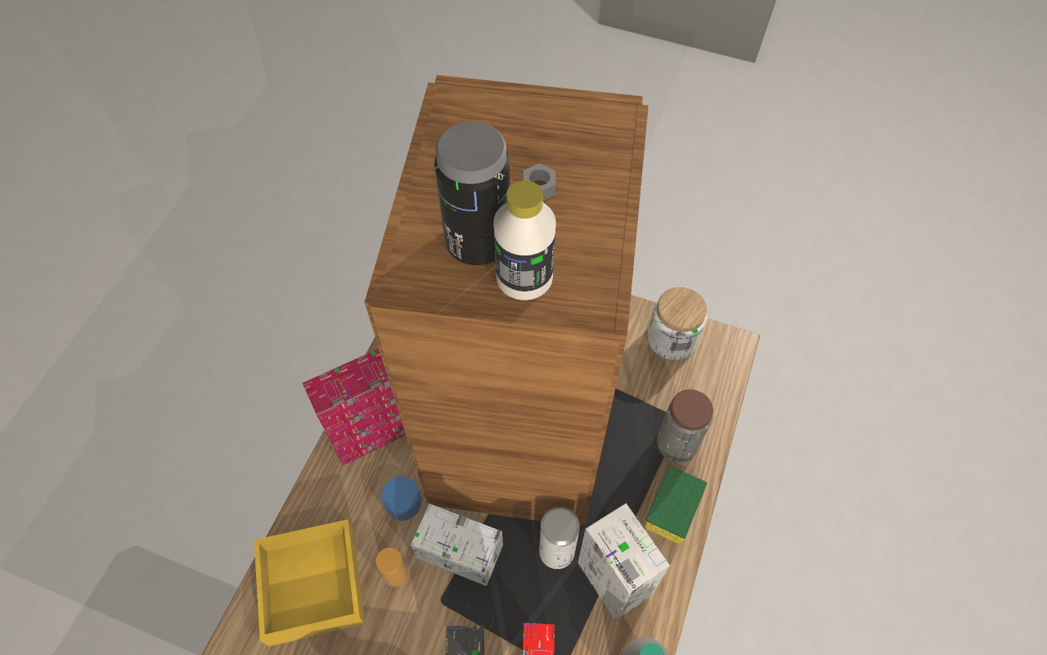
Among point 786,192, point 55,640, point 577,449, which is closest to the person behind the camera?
point 577,449

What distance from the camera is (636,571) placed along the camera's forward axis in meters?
1.027

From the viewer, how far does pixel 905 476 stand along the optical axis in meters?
2.116

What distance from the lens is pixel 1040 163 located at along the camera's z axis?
2.668 meters

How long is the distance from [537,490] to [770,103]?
6.990 ft

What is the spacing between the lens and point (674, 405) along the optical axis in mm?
1184

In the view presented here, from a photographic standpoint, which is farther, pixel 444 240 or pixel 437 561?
pixel 437 561

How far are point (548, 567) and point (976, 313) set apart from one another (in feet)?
5.855

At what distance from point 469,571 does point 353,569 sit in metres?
0.167

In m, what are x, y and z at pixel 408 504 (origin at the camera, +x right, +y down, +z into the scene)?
(-0.172, 0.265, 1.212)

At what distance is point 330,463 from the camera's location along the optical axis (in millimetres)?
1287

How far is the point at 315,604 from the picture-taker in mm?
1173

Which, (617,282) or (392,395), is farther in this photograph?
(392,395)

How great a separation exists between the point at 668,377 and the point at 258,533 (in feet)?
3.980

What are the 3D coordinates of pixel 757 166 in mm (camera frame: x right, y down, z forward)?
(770, -528, 2660)

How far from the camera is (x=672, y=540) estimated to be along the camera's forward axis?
1.220 meters

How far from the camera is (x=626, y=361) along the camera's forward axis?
138.1 cm
